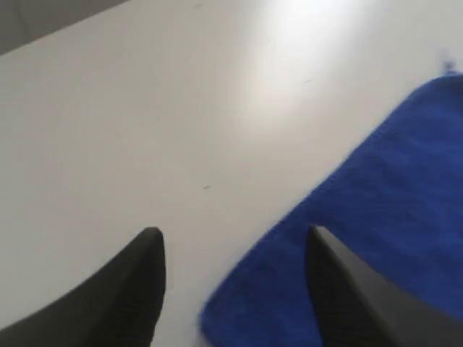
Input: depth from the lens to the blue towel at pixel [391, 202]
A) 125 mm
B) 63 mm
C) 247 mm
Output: C
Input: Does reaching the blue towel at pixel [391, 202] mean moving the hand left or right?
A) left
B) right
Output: B
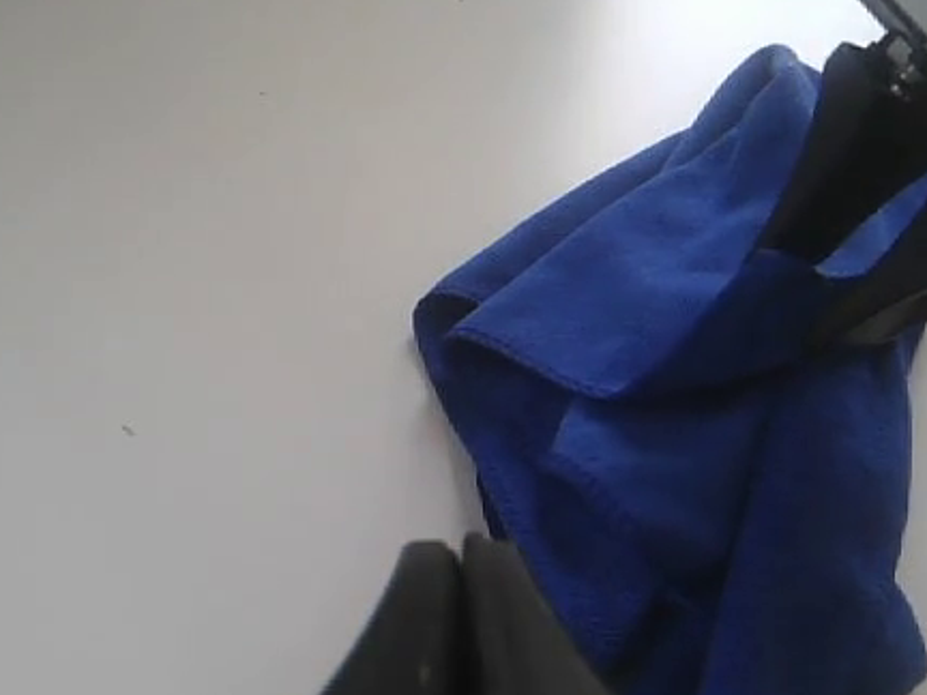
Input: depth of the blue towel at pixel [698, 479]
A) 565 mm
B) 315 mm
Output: B
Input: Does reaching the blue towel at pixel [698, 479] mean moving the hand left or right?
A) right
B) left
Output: A
